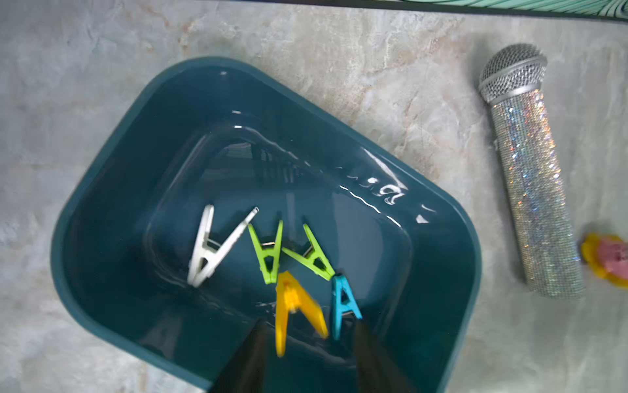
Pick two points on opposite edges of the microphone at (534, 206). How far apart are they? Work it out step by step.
Real size ≈ 22.9 cm
Edges: (508, 46), (549, 295)
Apparent size = sqrt((549 - 508)^2 + (295 - 46)^2) = 252 px
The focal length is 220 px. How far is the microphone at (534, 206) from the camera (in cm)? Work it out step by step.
Depth = focal length * real size / apparent size = 220 * 22.9 / 252 = 20.0 cm
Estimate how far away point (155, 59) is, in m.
0.192
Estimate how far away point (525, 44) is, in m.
0.203
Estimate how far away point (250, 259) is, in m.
0.188
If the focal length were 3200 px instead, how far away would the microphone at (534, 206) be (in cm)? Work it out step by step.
Depth = focal length * real size / apparent size = 3200 * 22.9 / 252 = 290.8 cm
